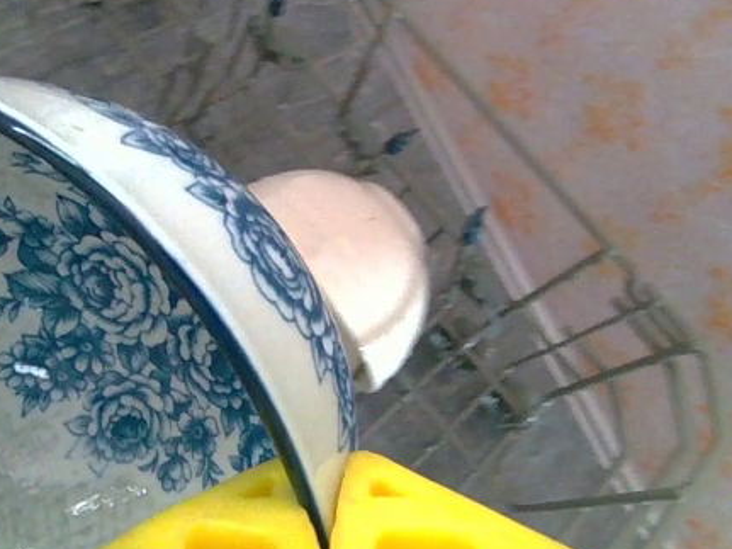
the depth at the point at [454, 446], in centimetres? 40.3 centimetres.
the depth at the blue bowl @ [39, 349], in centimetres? 14.0 centimetres.
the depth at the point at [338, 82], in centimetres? 48.8 centimetres.
